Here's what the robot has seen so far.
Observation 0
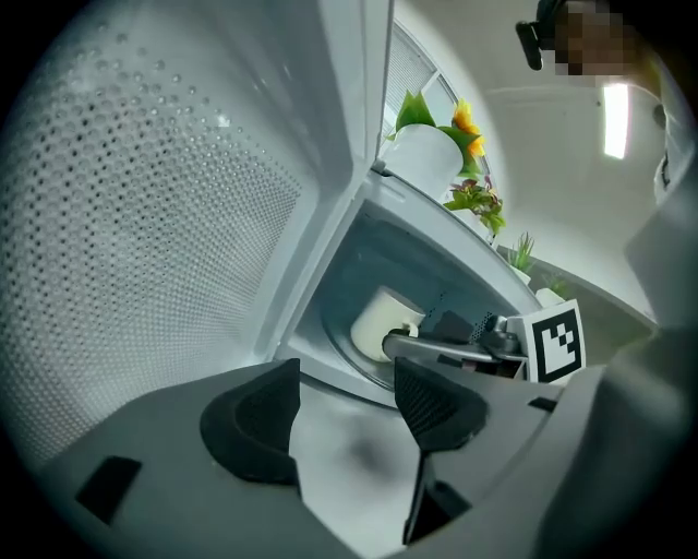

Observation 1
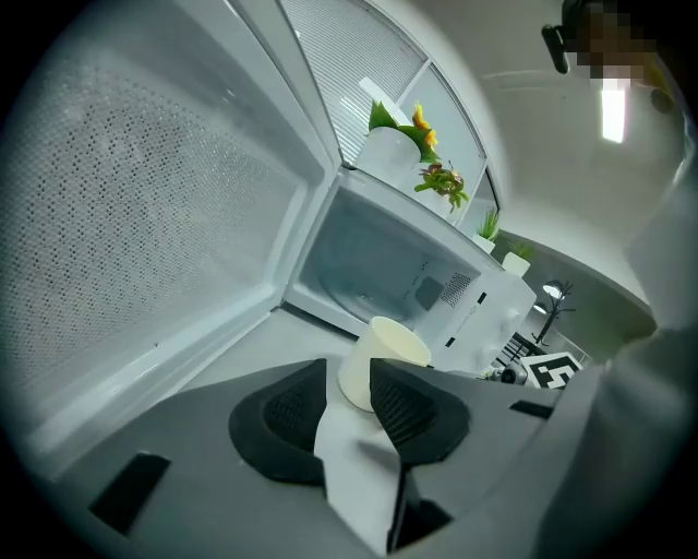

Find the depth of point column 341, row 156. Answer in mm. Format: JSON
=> {"estimate_mm": 177}
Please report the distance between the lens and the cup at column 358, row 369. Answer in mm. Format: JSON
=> {"estimate_mm": 162}
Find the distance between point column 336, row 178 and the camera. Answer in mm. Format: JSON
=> {"estimate_mm": 214}
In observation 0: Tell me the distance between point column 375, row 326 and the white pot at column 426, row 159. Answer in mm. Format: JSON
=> {"estimate_mm": 225}
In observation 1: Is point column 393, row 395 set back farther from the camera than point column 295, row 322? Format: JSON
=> {"estimate": false}
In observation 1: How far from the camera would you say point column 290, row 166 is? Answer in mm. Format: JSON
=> {"estimate_mm": 123}
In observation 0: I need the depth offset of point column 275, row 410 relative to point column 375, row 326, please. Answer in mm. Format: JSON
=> {"estimate_mm": -164}
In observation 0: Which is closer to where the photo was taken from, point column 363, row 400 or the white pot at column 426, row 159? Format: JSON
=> {"estimate": "white pot at column 426, row 159"}
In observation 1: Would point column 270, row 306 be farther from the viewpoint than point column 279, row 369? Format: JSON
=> {"estimate": true}
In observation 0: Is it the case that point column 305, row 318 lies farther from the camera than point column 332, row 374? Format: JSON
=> {"estimate": true}
